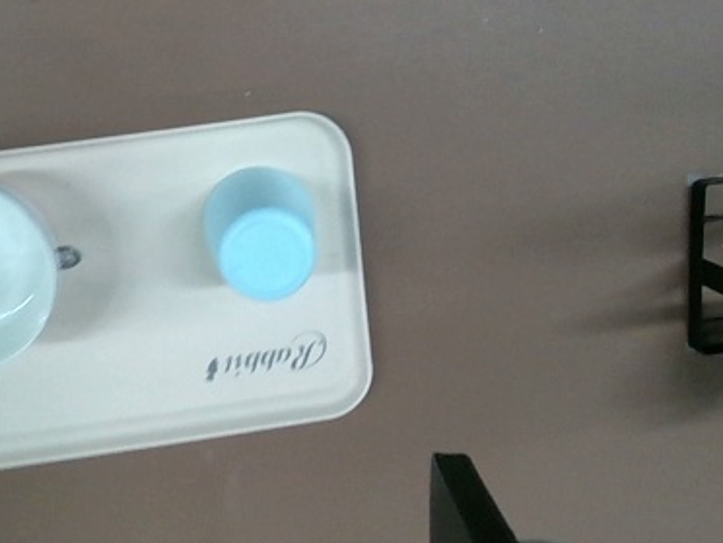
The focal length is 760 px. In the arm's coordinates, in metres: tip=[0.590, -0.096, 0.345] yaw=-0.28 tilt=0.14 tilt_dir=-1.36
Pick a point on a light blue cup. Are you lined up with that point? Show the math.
Light blue cup: at (259, 211)
Spot straight below the gripper: (208, 170)
Error right in the image ≈ 0.028 m
Error up in the image ≈ -0.008 m
Image right, in the arm's axes = (cos(yaw), sin(yaw)) = (cos(-0.28), sin(-0.28)) = (0.961, -0.276)
Image up, in the arm's axes = (-sin(yaw), cos(yaw)) = (0.276, 0.961)
Move = error right × image right + error up × image up = 0.028 × (0.961, -0.276) + (-0.008) × (0.276, 0.961) = (0.025, -0.015) m
New position = tip + move = (0.590, -0.096) + (0.025, -0.015) = (0.615, -0.111) m
Length of the move = √(0.025² + (-0.015)²) = 0.029 m
Lined up (within 0.02 m)? 0.029 ≥ 0.02, so no
